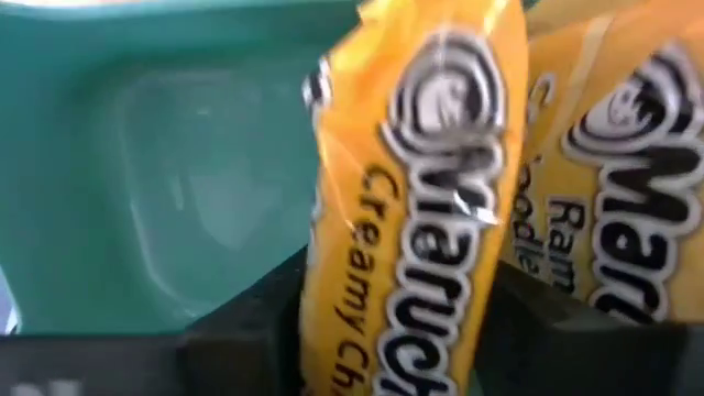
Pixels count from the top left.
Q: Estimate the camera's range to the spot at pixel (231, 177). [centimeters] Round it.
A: approx. 16 centimeters
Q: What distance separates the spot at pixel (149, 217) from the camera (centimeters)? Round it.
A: approx. 16 centimeters
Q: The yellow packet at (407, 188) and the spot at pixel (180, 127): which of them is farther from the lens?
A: the spot at pixel (180, 127)
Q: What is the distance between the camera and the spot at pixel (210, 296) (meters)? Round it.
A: approx. 0.17 meters
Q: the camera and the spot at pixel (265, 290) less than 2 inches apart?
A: nope
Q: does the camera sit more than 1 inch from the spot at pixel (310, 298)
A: yep
